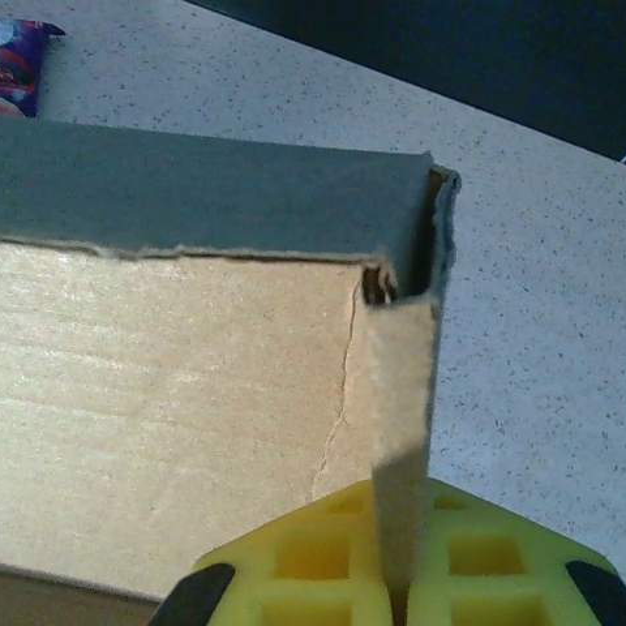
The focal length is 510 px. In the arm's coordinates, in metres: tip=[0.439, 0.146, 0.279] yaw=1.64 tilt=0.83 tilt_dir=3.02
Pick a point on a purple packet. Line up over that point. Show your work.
Purple packet: at (4, 52)
Spot straight below the gripper: (313, 507)
Gap right in the picture ~ -0.233 m
Gap up in the picture ~ 0.300 m
Picture right, in the arm's axes = (cos(yaw), sin(yaw)) = (cos(1.64), sin(1.64)) = (-0.069, 0.998)
Picture up, in the arm's axes = (-sin(yaw), cos(yaw)) = (-0.998, -0.069)
Move = gap right * picture right + gap up * picture up = -0.233 * (-0.069, 0.998) + 0.300 * (-0.998, -0.069) = (-0.283, -0.253) m
Goal = tip + move = (0.439, 0.146) + (-0.283, -0.253) = (0.156, -0.107) m
Length of the move = sqrt((-0.283)**2 + (-0.253)**2) = 0.380 m
Already lined up (within 0.02 m)? 0.380 >= 0.02, so no
